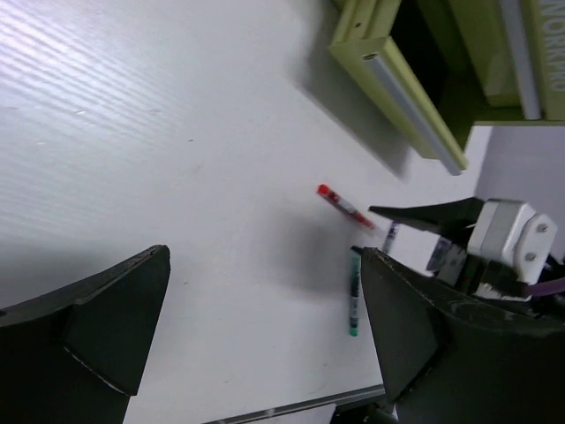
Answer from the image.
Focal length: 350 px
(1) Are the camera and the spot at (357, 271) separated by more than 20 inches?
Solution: no
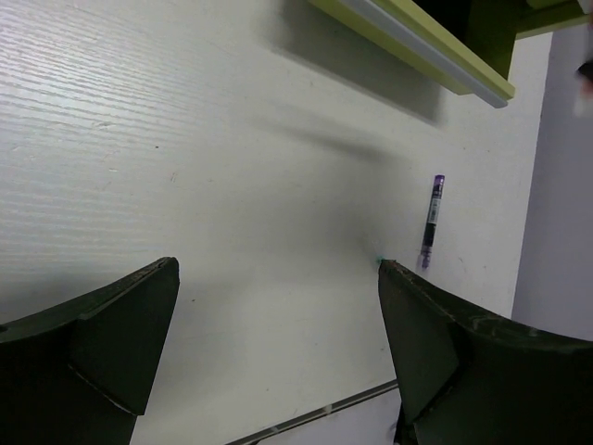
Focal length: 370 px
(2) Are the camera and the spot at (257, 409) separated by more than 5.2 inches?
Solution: yes
